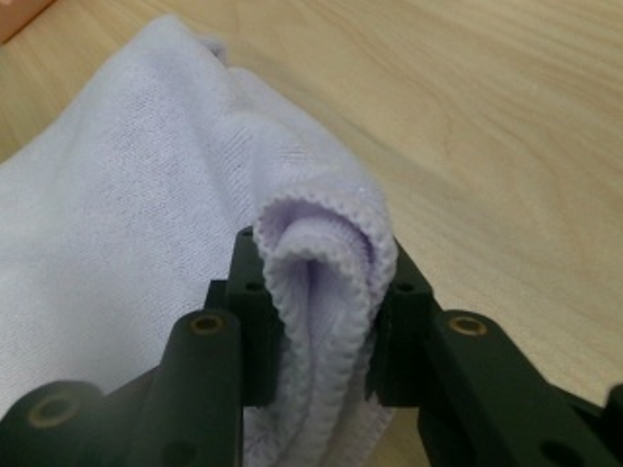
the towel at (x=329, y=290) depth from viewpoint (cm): 8.3
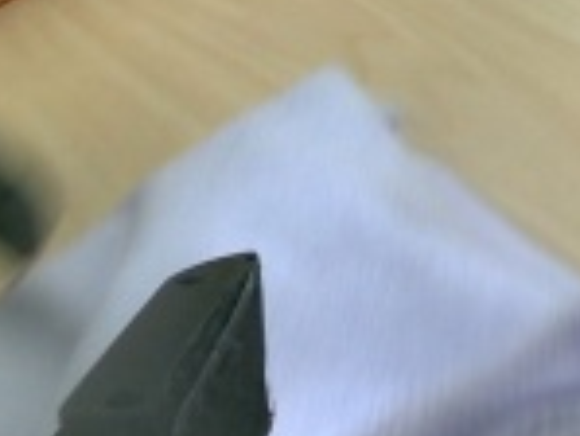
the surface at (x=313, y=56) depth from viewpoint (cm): 30.0
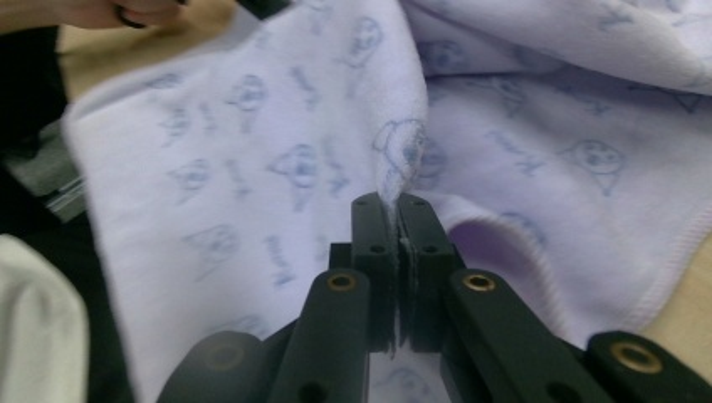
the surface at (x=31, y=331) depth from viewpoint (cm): 24.2
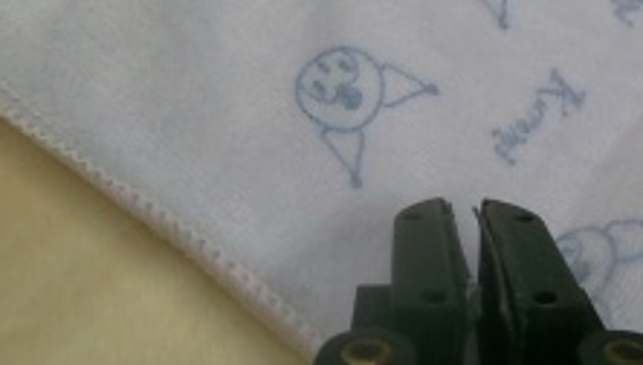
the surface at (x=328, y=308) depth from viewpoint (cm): 11.3
